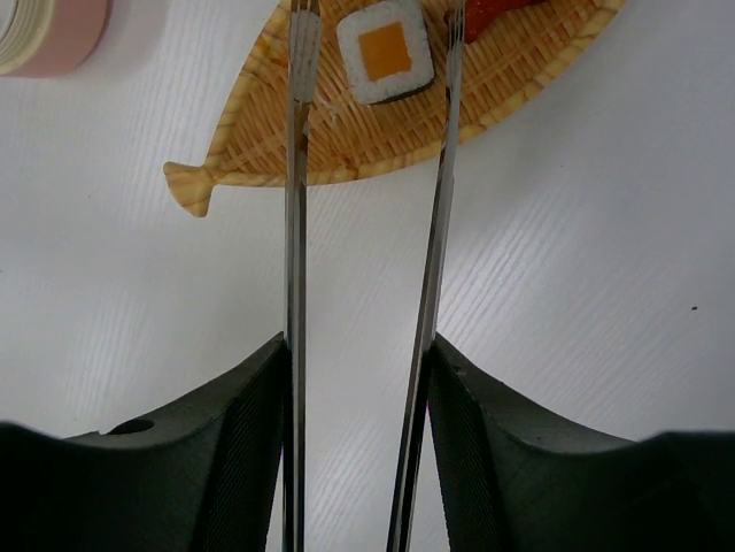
How far to the left or right of where the gripper is pointing is the orange leaf-shaped dish at (532, 43)? (Unit: mm) Answer in JSON. Count right as positive.
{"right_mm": 79}
By how much should the gripper move forward to bring its tips level with the orange leaf-shaped dish at (532, 43)? (Unit: mm) Answer in JSON.
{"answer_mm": 131}
